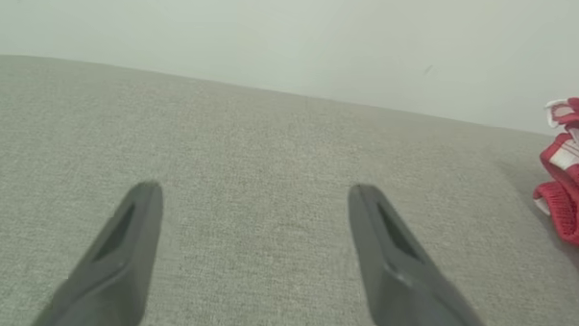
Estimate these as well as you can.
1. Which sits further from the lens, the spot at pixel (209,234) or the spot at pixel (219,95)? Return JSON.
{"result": "spot at pixel (219,95)"}
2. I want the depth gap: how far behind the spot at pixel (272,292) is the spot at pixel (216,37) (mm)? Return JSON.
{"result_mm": 418}
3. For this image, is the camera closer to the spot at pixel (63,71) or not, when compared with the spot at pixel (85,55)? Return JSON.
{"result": true}
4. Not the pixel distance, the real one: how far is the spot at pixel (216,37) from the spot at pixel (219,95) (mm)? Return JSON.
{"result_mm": 237}
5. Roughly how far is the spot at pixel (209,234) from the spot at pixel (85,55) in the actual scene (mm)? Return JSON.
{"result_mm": 506}
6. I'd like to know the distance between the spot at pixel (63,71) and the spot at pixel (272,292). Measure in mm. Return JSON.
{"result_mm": 341}
